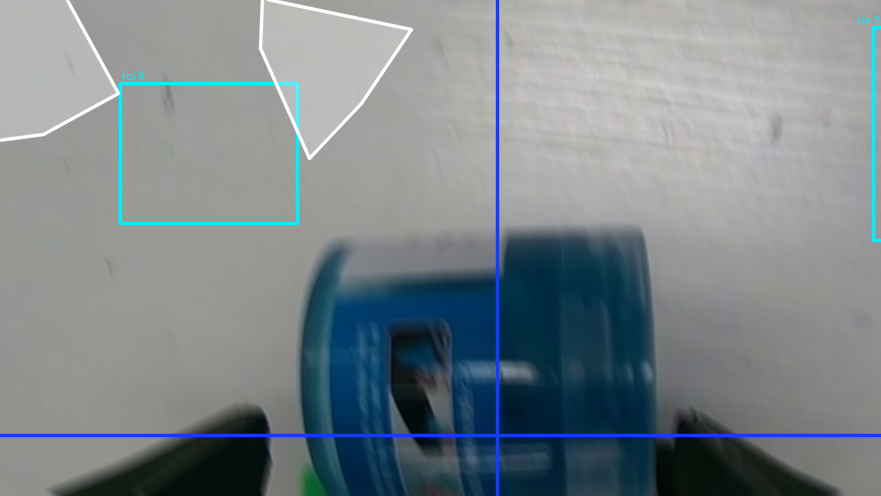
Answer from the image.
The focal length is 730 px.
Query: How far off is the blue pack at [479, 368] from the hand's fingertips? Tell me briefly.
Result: Roughly 0.6 inches.
